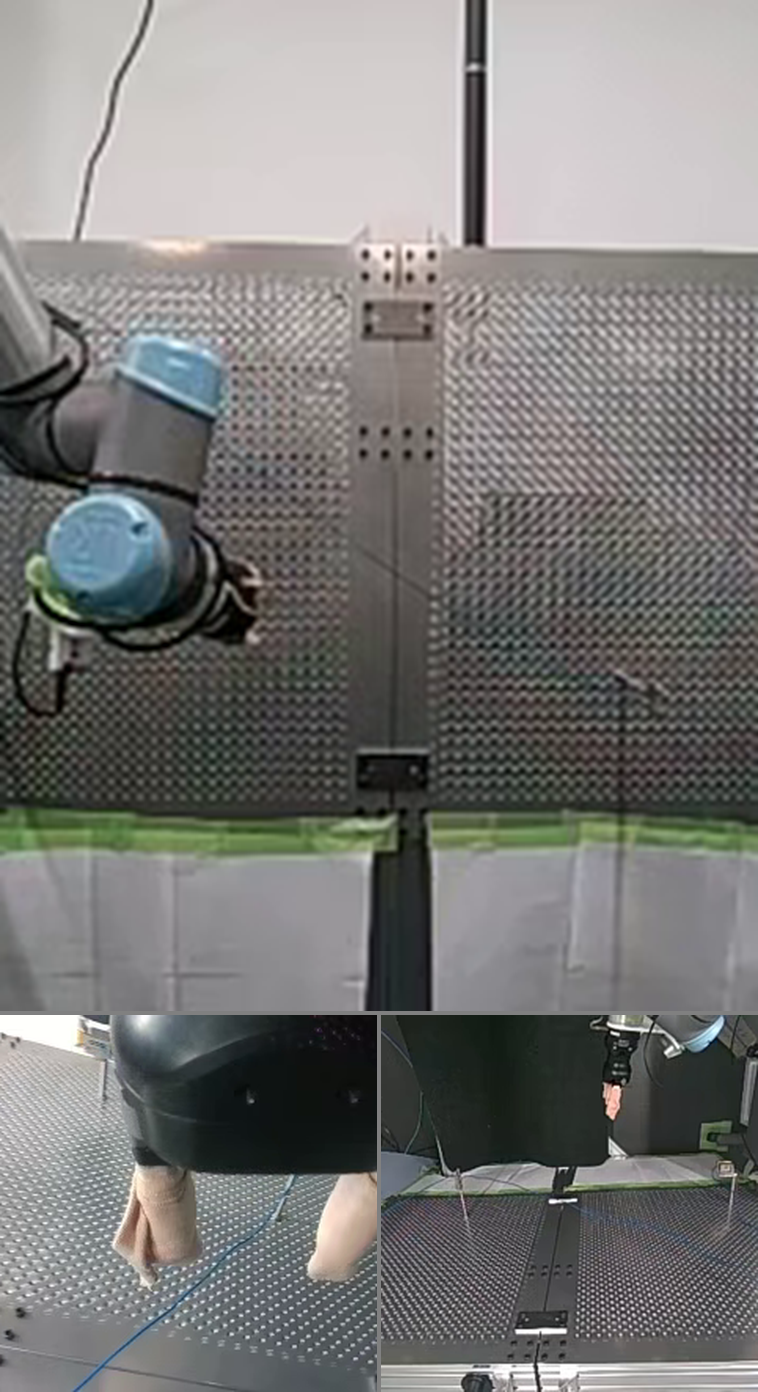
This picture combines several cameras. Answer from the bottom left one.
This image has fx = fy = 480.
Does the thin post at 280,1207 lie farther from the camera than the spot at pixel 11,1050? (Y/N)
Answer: N
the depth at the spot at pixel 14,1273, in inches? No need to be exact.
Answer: 23 inches
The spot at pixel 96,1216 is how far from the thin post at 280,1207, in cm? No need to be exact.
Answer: 29 centimetres
